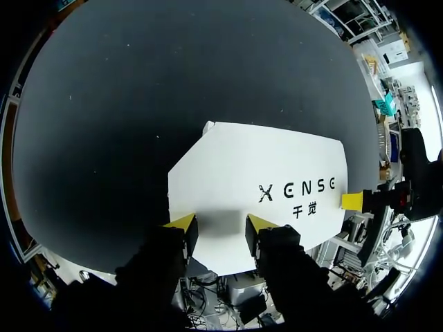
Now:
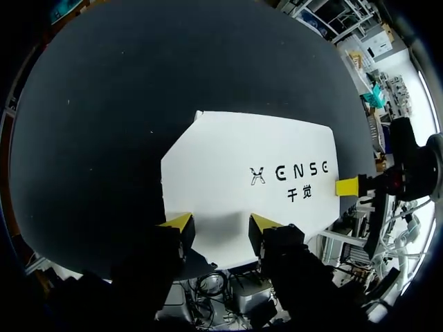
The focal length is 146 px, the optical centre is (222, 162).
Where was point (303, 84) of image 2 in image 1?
[318, 92]
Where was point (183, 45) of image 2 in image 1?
[196, 41]
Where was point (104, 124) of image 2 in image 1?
[110, 125]
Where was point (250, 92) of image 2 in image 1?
[264, 98]
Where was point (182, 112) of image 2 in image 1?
[190, 117]
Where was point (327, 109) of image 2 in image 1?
[339, 120]
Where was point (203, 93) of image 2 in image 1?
[214, 97]
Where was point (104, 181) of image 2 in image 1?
[109, 183]
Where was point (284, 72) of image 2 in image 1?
[300, 77]
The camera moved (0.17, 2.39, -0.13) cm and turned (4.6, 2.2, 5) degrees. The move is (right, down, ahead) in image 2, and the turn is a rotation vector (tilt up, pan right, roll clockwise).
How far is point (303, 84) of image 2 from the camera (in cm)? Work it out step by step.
In image 1: (318, 92)
Lens distortion: too large to triangulate
Depth ≈ 22.6 cm
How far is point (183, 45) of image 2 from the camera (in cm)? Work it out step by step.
In image 1: (196, 41)
Lens distortion: too large to triangulate
Depth ≈ 16.3 cm
